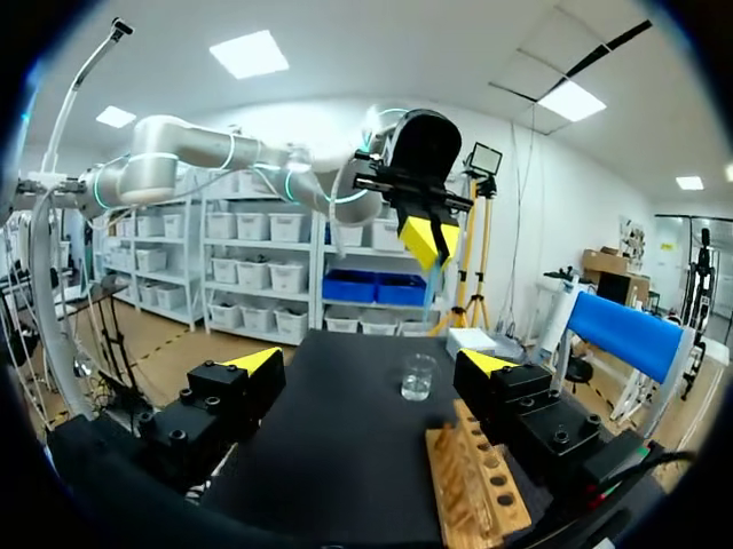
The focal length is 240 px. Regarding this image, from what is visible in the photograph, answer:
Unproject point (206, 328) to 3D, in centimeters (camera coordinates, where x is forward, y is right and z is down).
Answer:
(202.3, -170.1, 63.8)

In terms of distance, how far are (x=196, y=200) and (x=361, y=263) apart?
1.972m

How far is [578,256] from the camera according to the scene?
92.67 inches

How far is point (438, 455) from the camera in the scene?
0.266 meters

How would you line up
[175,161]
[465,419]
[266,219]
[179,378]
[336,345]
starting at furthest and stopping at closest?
[266,219], [179,378], [336,345], [175,161], [465,419]

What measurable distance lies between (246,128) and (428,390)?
10.019 ft

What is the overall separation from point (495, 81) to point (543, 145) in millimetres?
1248

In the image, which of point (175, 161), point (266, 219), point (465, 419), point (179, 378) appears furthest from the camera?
point (266, 219)

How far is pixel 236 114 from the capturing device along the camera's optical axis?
7.242 feet

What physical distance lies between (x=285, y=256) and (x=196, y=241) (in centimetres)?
118.4

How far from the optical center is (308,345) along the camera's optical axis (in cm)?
65.4

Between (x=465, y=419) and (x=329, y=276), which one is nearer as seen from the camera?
(x=465, y=419)

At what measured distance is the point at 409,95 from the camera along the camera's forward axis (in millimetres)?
2117

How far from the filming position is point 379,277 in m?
2.270

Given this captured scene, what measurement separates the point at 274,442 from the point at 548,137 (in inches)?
144.51

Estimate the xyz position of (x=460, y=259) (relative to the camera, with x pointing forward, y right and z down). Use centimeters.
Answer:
(183.4, 71.3, -6.5)

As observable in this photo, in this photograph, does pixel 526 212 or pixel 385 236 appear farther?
pixel 526 212

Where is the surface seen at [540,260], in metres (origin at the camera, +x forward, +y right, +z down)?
(2.383, 2.016, -0.084)

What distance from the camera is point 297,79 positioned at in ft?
6.014

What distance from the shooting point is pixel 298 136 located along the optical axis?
7.401ft

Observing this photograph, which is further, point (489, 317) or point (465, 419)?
point (489, 317)

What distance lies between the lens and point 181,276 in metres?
2.080

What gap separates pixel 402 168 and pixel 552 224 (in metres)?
3.052
